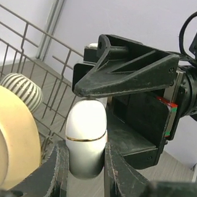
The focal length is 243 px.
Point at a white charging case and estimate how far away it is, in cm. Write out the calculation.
Position in the image: (86, 131)
Edge pixels: (86, 99), (86, 179)
Size in pixels = 179 - 99 = 80 px
True size ~ 4.4 cm
Distance from the camera = focal length * true size / size in pixels = 243 * 4.4 / 80 = 13.4 cm
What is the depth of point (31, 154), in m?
0.318
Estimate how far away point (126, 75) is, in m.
0.174
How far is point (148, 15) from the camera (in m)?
0.753
